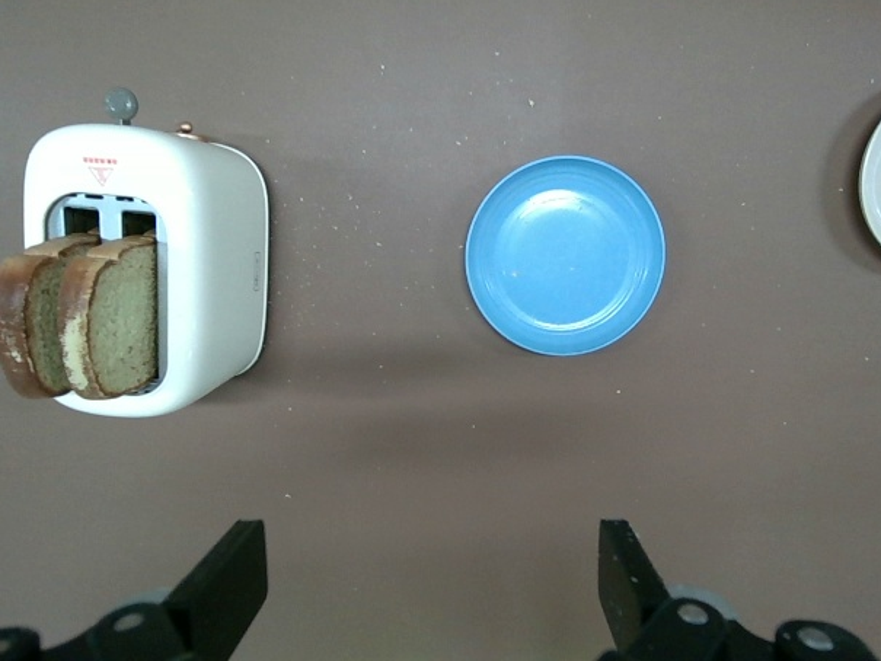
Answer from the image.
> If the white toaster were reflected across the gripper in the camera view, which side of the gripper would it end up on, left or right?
right
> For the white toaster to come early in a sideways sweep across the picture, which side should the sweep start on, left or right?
left
